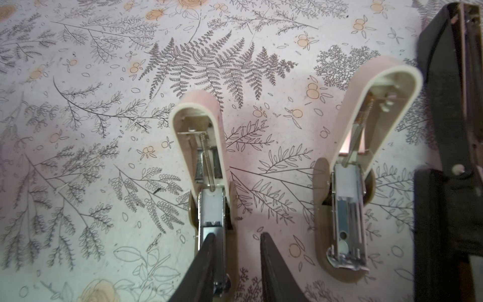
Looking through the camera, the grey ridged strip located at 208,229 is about 3.9in away.
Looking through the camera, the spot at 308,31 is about 7.0in away.
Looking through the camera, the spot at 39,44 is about 8.2in away.
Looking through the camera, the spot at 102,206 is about 5.1in away.
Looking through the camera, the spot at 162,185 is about 5.2in away.
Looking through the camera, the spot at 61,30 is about 8.5in away.
